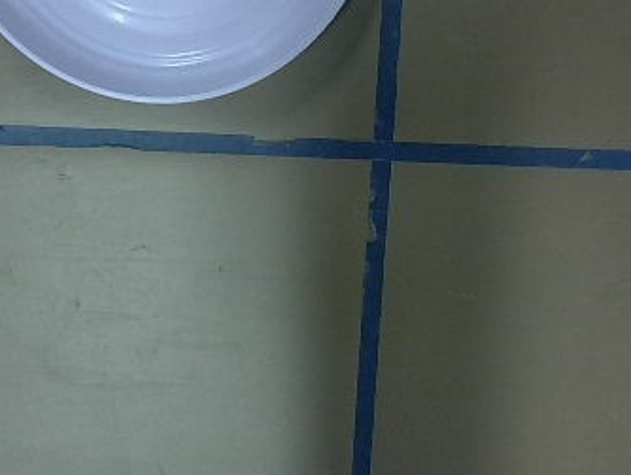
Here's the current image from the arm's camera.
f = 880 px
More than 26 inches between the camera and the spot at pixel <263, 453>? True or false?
false
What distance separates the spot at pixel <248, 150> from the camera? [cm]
43.7 centimeters
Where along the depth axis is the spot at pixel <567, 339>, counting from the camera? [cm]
46.9 centimeters
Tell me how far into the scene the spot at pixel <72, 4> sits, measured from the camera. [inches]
16.1 inches
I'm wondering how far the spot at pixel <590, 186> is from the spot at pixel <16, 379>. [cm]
31.3 centimeters
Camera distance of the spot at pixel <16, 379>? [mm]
457 millimeters
